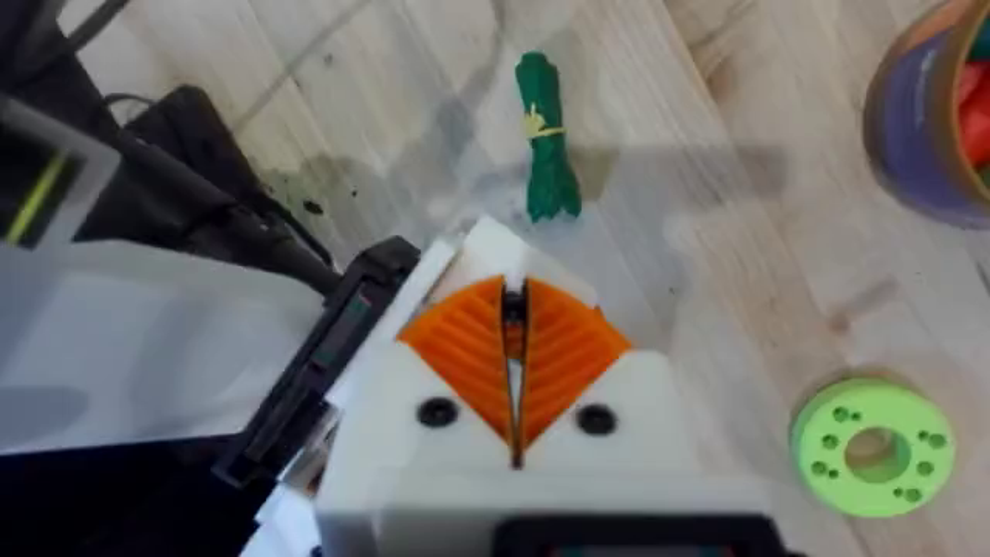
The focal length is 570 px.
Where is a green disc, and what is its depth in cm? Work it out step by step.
Location: (882, 480)
Edge pixels: (872, 379), (872, 515)
Size in the image = 515 - 379 = 136 px
Physical size: about 8.7 cm
Depth = focal length * physical size / size in the image = 570 * 8.7 / 136 = 36.5 cm
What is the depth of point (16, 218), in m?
0.114
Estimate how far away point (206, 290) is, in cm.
17.0
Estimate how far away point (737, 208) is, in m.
0.356
